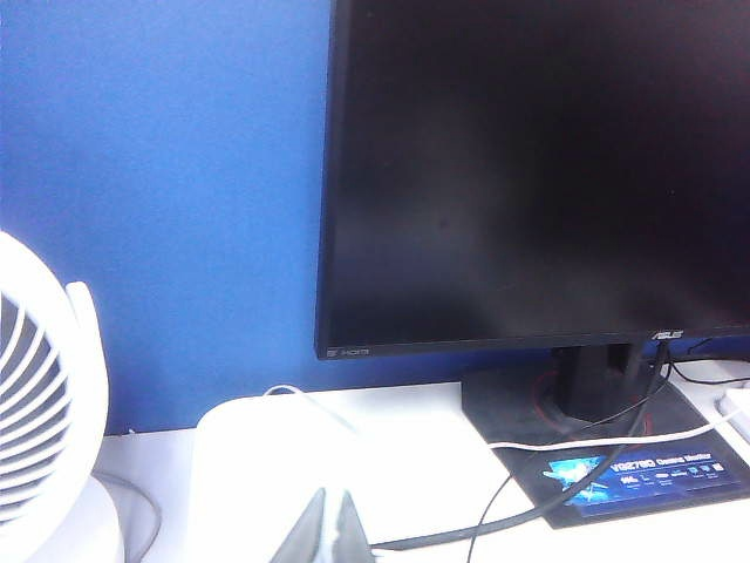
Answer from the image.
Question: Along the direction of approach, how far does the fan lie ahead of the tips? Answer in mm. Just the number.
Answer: 161

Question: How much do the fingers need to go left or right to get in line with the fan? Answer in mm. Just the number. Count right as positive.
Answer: -170

